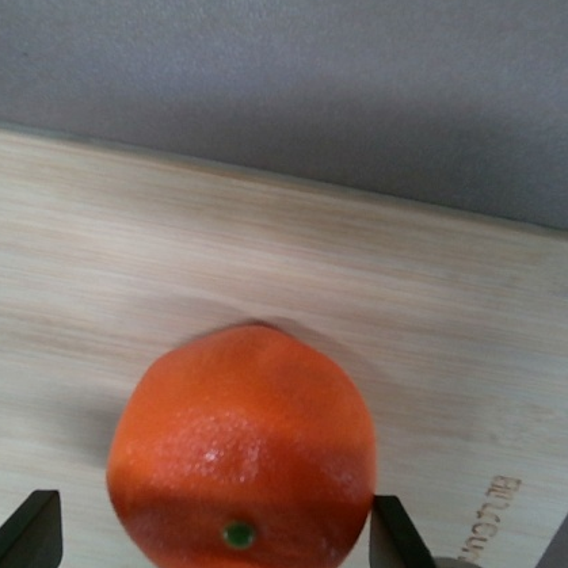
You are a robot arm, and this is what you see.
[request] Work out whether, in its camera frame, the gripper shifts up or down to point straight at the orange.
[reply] up
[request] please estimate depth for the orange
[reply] 12.6 cm
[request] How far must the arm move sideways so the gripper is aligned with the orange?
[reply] 0.8 cm right
